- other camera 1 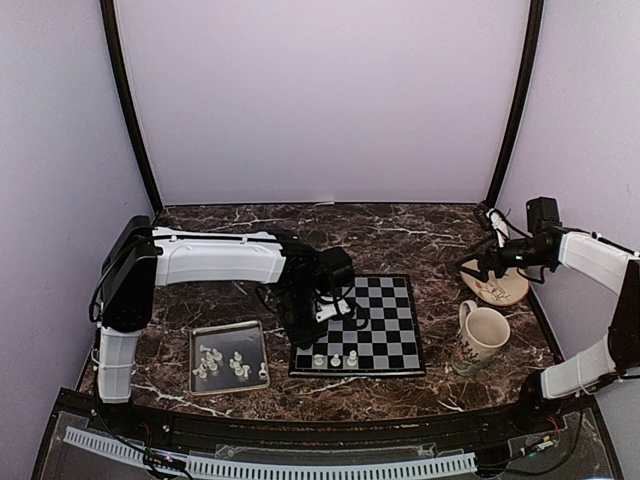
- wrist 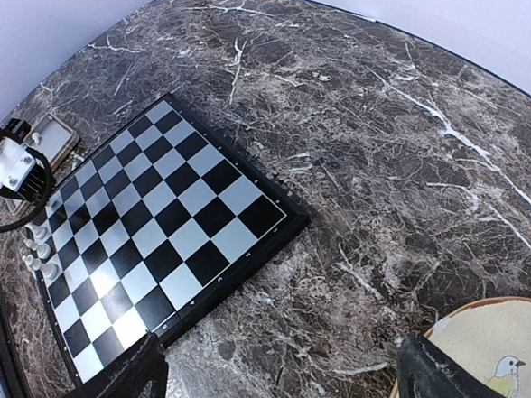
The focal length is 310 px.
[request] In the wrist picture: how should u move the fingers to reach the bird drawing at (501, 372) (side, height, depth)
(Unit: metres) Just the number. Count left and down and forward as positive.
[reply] (-0.172, 0.111, 0.034)
